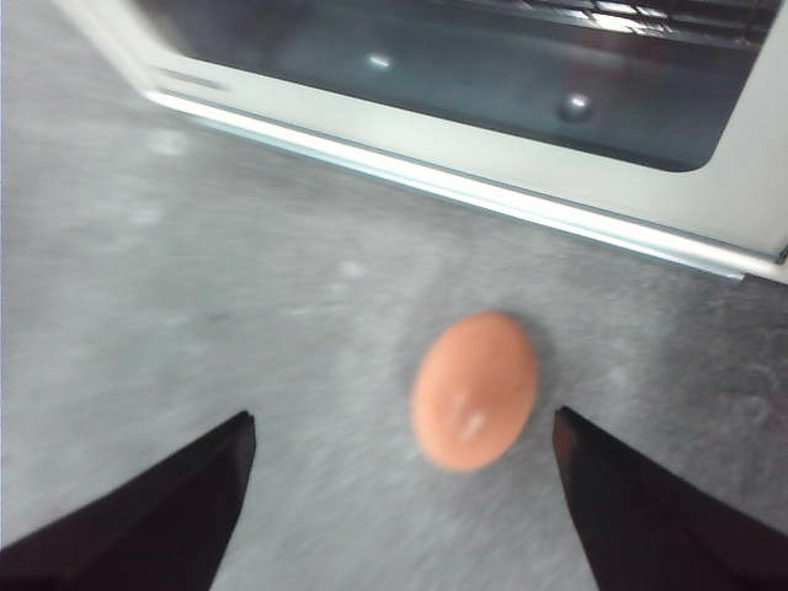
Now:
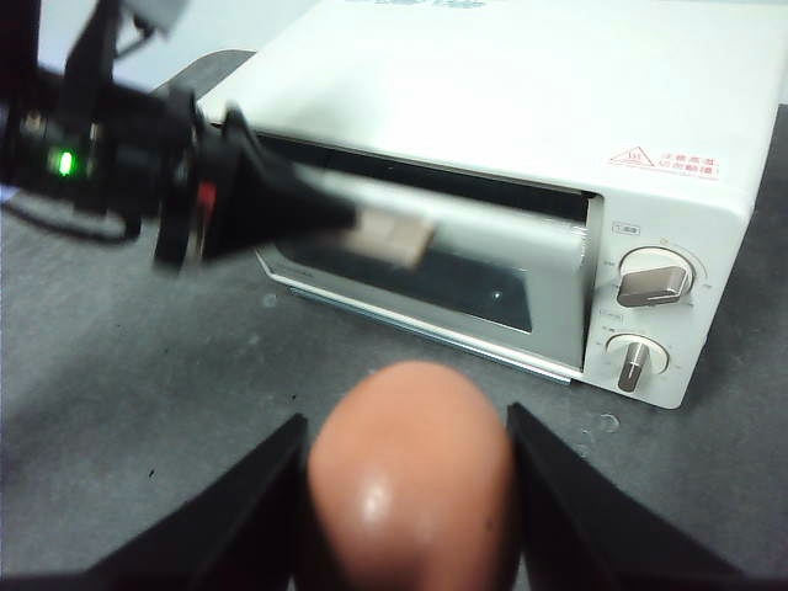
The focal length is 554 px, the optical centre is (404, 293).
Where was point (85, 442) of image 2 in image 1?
out of view
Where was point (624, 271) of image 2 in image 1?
out of view
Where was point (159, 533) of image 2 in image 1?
on the gripper
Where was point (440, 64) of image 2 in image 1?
out of view
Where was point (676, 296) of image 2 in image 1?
out of view
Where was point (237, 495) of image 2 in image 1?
on the gripper
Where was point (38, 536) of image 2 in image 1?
out of view
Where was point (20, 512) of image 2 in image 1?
out of view
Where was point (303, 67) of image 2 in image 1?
out of view
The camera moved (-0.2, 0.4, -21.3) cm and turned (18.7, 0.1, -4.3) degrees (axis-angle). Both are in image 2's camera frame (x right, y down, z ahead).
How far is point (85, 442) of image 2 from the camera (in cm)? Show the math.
Match in image 1: out of view, so can't triangulate
Depth by eye: about 46.1 cm
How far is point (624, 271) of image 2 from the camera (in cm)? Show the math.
Match in image 1: out of view, so can't triangulate
Depth by eye: about 30.0 cm
